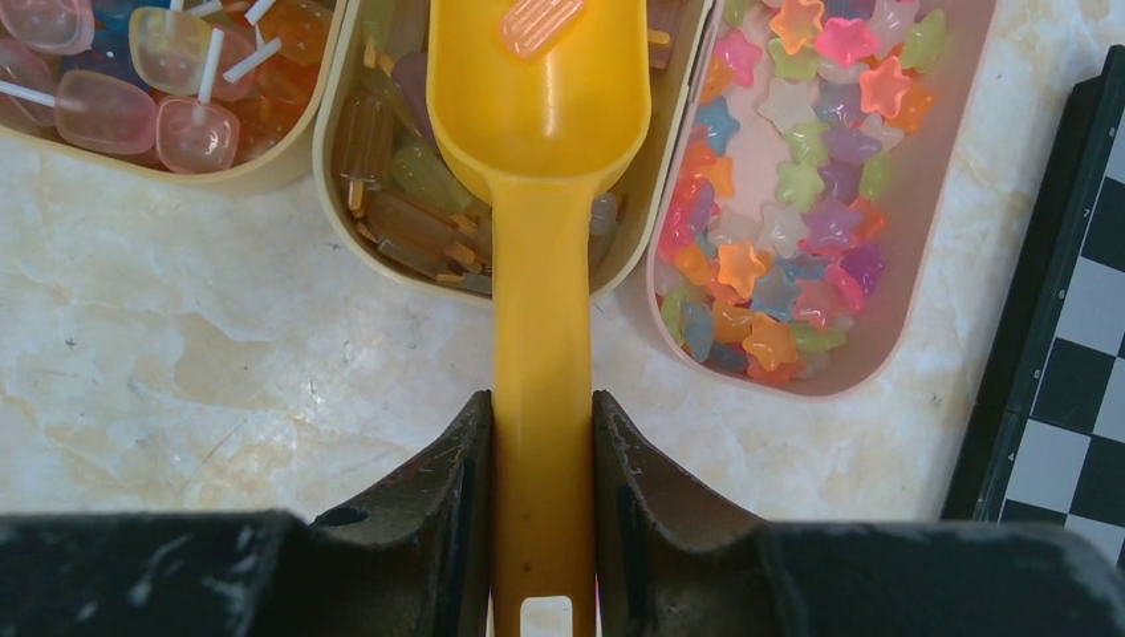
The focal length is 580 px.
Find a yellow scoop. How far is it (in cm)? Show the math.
Location: (540, 118)
Edge pixels: (539, 55), (539, 596)
Span in the image = 596 - 55 = 541 px
Real span ~ 13.2 cm
Depth = focal length * real span / span in the image = 580 * 13.2 / 541 = 14.2 cm
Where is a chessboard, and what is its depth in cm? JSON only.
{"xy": [1040, 463], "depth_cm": 24.7}
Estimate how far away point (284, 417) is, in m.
0.20
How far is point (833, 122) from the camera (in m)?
0.22
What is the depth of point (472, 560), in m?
0.09
